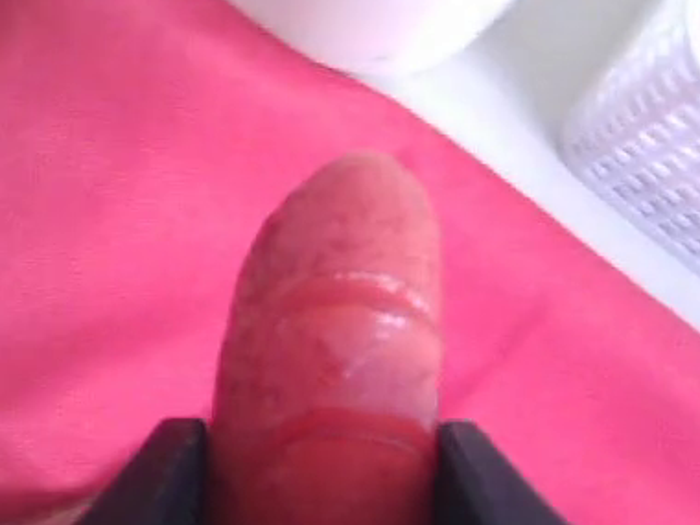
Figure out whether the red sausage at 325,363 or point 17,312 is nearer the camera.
The red sausage at 325,363.

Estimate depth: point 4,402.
Around 9.3 inches.

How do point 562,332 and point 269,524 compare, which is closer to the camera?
Point 269,524.

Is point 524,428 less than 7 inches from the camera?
Nope.

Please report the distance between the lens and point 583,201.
Around 11.0 inches.

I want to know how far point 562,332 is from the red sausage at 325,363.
Around 6.8 inches.

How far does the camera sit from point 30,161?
Around 9.6 inches.

